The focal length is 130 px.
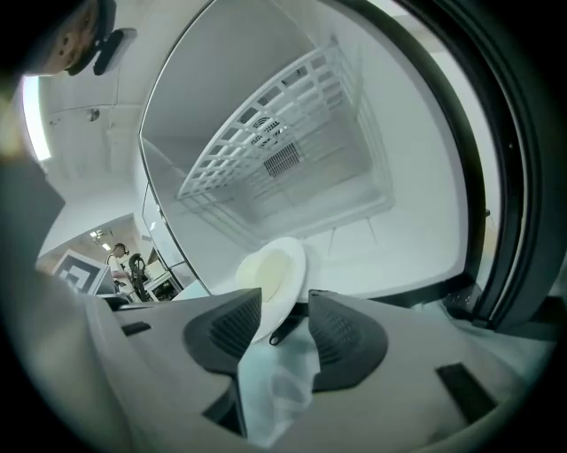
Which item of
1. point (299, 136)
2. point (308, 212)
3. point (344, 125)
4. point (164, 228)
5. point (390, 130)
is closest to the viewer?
point (390, 130)

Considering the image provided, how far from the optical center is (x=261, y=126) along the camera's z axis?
0.168 meters

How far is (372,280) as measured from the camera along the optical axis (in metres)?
0.103

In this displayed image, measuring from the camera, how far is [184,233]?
242 mm

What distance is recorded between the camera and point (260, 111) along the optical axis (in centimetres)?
13.3

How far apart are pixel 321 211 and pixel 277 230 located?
135mm

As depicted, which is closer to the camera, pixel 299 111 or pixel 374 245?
pixel 374 245

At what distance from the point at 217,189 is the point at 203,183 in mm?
86

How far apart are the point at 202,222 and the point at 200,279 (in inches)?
4.95

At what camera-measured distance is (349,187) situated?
25.4 cm

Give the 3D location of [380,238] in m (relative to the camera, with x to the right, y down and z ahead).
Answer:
(0.121, 0.017, 0.145)

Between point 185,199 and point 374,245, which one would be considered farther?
point 185,199

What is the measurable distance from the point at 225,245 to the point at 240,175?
0.195m

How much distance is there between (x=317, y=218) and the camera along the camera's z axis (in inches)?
12.17

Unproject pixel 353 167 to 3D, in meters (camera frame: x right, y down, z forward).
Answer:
(0.139, -0.114, 0.237)

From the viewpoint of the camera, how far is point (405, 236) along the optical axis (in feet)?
0.392

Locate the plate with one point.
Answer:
[270,270]

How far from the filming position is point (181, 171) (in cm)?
26.2
